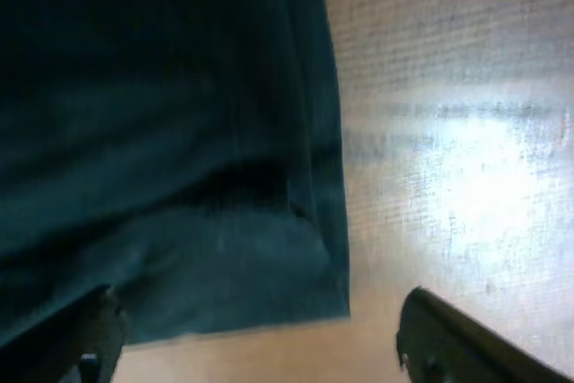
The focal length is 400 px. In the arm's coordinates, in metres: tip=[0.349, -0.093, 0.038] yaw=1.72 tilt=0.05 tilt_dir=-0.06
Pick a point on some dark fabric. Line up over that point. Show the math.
Dark fabric: pixel (110, 138)
Where the gripper would land: (263, 212)
Gap right in the picture: about -0.049 m
Gap up in the picture: about 0.023 m
Picture right, in the arm's axes = (cos(yaw), sin(yaw)) = (cos(1.72), sin(1.72)) = (-0.149, 0.989)
Picture up, in the arm's axes = (-sin(yaw), cos(yaw)) = (-0.989, -0.149)
Move = gap right * picture right + gap up * picture up = -0.049 * (-0.149, 0.989) + 0.023 * (-0.989, -0.149) = (-0.015, -0.052) m
Goal = tip + move = (0.349, -0.093) + (-0.015, -0.052) = (0.334, -0.145) m
Distance to move = sqrt((-0.015)^2 + (-0.052)^2) = 0.054 m
Lined up to begin with (within 0.02 m)? 0.054 >= 0.02, so no
